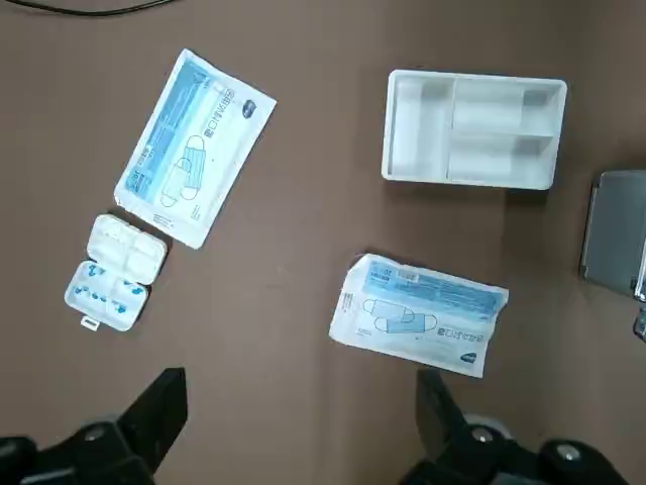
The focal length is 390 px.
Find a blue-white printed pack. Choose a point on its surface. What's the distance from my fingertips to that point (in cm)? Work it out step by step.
Where the fingertips would meet: pixel (304, 375), depth ≈ 15.6 cm
Blue-white printed pack: pixel (209, 116), depth ≈ 55.2 cm
Ahead = object depth - fingertip depth = 55.2 - 15.6 = 39.6 cm
Right of the fingertips ≈ -15.5 cm
Down from the fingertips ≈ -23.6 cm
Distance = sqrt(ahead^2 + right^2 + down^2) = sqrt(39.6^2 + (-15.5)^2 + (-23.6)^2) = 48.6 cm
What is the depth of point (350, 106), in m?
0.554
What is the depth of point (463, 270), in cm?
58.7
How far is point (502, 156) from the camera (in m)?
0.559
